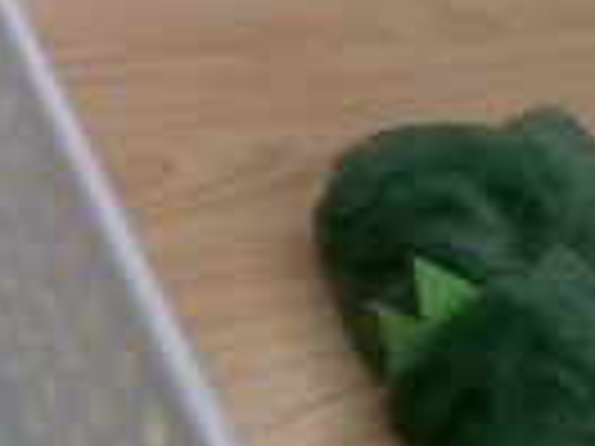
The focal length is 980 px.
Distance from camera to point column 434, row 416: does it exceed 410 mm? (Y/N)
N
Nearer to camera: point column 412, row 195, or point column 6, row 281? Reply in plain English.
The nearer to the camera, of point column 412, row 195 and point column 6, row 281, is point column 6, row 281.
Find out if point column 358, row 326 is farther than 590 mm from the camera
(Y/N)
N
How far off is point column 42, row 150 from whoever took this picture in mm? A rough figure will do. Reply in plain English.
Point column 42, row 150 lies at roughly 217 mm from the camera.
